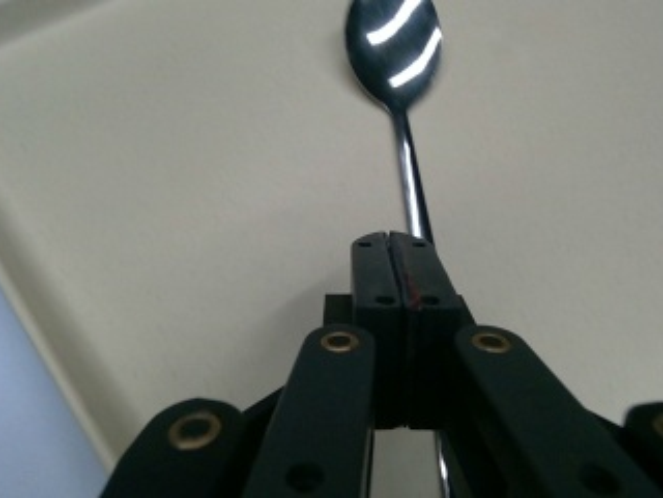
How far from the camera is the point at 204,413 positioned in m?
0.061

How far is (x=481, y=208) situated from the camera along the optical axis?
142mm

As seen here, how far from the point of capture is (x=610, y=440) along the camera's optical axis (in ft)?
0.165

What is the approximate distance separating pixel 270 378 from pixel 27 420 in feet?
0.199

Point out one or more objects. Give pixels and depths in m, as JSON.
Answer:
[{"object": "tray", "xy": [112, 208], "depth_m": 0.141}, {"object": "spoon", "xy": [394, 46], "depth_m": 0.164}]

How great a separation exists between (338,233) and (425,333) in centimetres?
6.4

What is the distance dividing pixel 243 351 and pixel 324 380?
62 millimetres

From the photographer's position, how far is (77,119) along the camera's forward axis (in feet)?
0.520

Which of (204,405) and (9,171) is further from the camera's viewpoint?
(9,171)

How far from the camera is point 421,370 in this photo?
0.080m

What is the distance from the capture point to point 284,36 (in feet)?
0.589

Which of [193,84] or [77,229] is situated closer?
[77,229]

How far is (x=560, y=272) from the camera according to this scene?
13.2cm

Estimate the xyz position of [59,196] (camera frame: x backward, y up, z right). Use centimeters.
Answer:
(-14.3, 1.7, -8.6)

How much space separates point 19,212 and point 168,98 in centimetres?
6.2

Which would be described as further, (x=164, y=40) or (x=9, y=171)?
(x=164, y=40)

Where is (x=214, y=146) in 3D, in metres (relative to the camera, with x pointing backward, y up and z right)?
(-0.153, 0.035, -0.039)

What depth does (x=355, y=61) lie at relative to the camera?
16.5cm
